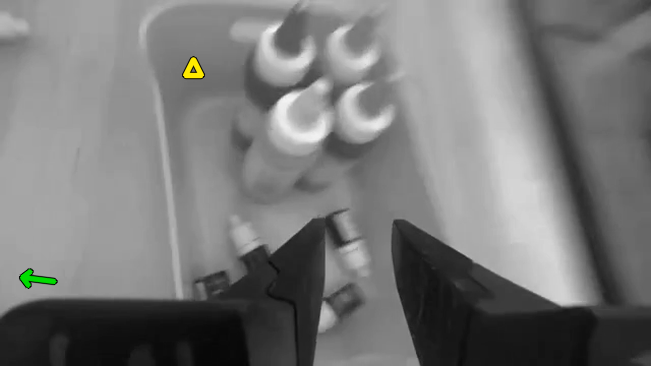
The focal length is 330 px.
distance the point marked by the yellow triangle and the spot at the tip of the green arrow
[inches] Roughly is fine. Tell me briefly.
Approximately 6 inches.
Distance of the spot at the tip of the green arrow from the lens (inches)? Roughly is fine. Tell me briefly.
Roughly 7 inches from the viewpoint.
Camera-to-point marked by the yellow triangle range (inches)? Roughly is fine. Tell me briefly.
The depth is 8 inches.
